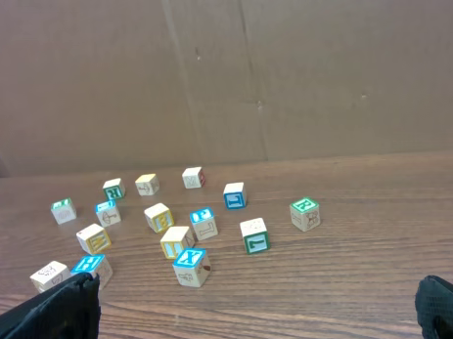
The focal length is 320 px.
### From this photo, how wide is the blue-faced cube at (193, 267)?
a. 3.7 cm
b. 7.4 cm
a

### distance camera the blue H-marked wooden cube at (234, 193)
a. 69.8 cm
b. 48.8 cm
b

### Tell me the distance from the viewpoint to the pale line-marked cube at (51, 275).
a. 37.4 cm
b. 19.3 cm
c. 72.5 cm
a

